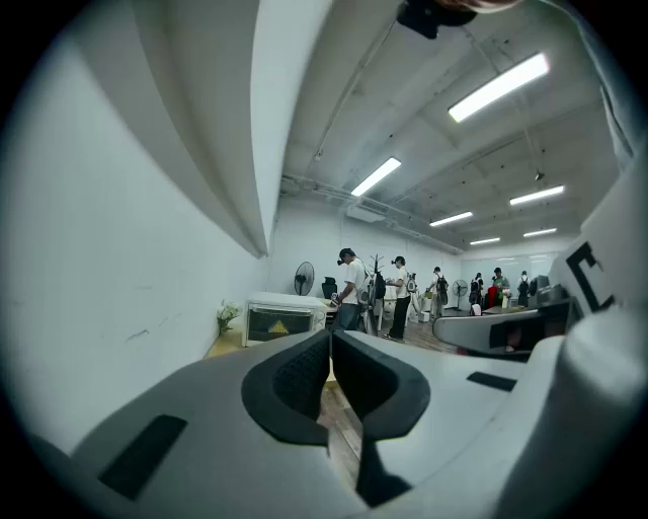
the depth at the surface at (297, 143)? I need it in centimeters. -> I'd estimate 206.3 cm.
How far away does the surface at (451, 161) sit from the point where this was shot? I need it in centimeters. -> 202.9 cm from the camera.
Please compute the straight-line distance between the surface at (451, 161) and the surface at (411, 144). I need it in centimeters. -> Roughly 90.6 cm.
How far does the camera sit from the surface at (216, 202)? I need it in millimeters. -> It's roughly 518 mm from the lens.
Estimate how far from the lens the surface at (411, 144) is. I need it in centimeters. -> Somewhere near 191.1 cm.
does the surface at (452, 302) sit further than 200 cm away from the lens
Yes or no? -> Yes.
